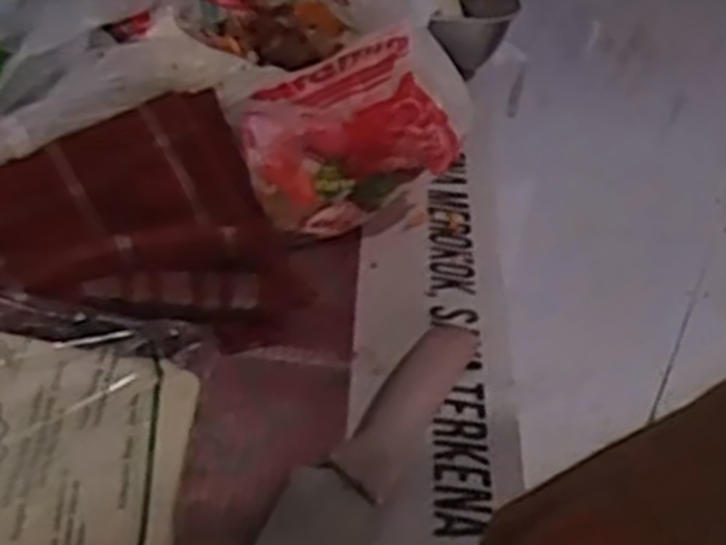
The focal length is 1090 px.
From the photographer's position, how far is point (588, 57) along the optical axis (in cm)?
93.1

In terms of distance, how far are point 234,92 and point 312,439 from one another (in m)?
0.156

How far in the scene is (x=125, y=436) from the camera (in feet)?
1.119

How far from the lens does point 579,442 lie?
119.0cm

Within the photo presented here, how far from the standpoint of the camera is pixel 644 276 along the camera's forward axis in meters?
1.074

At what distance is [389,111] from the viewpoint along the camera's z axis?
0.462 metres

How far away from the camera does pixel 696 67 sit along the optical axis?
3.059 feet

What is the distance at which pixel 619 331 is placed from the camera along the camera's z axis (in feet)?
3.641

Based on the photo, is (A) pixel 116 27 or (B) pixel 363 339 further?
(A) pixel 116 27

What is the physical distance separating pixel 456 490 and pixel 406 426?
32mm

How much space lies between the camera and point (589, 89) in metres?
0.947

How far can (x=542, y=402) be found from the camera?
3.762ft

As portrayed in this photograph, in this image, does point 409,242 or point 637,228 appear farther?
point 637,228

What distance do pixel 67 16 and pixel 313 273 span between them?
0.154 m

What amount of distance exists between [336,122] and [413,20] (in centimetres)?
5.8

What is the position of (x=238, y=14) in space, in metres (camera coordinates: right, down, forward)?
(-0.063, -0.130, 0.553)

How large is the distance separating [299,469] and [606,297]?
0.755 m

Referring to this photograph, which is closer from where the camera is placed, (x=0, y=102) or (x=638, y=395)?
(x=0, y=102)

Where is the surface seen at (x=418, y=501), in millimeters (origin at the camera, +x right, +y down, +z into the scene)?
(19, 79, 376)

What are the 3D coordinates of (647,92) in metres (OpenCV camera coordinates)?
(0.249, -0.157, 0.947)

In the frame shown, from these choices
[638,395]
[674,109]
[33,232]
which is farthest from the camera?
[638,395]

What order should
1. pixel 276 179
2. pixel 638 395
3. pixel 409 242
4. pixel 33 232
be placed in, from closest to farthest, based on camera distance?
pixel 33 232
pixel 276 179
pixel 409 242
pixel 638 395

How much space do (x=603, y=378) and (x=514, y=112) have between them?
0.336 meters
